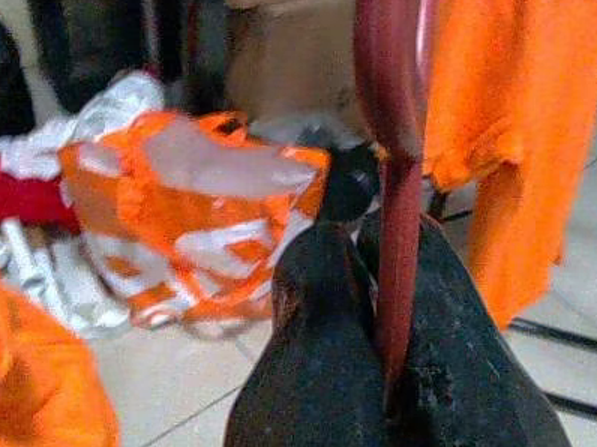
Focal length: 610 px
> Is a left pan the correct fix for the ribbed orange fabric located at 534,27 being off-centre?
no
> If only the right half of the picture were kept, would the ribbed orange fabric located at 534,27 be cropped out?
no
